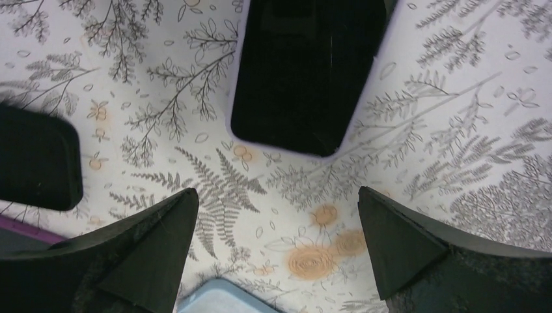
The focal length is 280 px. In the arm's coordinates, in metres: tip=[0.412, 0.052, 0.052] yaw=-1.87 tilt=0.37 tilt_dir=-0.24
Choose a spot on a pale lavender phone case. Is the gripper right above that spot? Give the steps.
Pale lavender phone case: at (306, 72)
Where the gripper would land: (279, 152)
Error right in the picture ≈ 0.016 m
Error up in the picture ≈ 0.055 m
Picture right, in the arm's axes = (cos(yaw), sin(yaw)) = (cos(-1.87), sin(-1.87)) = (-0.295, -0.956)
Picture up, in the arm's axes = (-sin(yaw), cos(yaw)) = (0.956, -0.295)
Move = error right · picture right + error up · picture up = 0.016 · (-0.295, -0.956) + 0.055 · (0.956, -0.295) = (0.048, -0.032) m
New position = tip + move = (0.412, 0.052) + (0.048, -0.032) = (0.460, 0.020) m
Distance to move = √(0.048² + (-0.032)²) = 0.058 m
Lined up (within 0.02 m)? 0.058 ≥ 0.02, so no
